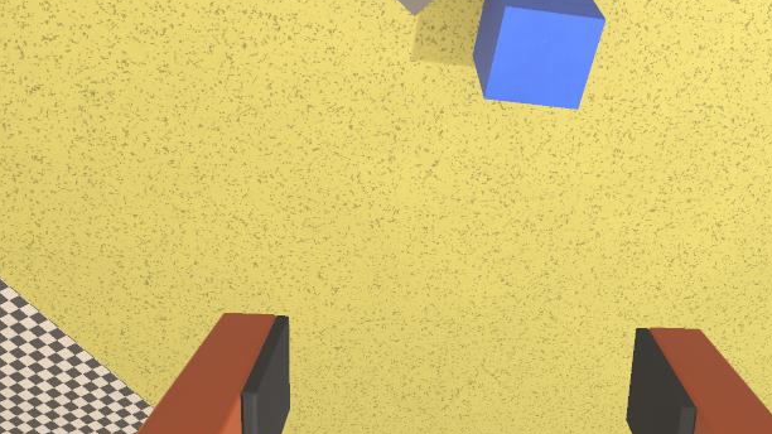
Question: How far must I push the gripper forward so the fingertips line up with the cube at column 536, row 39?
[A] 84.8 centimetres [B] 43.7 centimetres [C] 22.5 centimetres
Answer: C

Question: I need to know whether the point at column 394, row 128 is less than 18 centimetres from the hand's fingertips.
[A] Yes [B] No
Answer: B

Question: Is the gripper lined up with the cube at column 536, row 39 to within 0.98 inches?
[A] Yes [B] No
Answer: B

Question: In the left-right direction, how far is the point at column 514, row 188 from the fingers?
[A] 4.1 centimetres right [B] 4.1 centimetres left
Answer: A

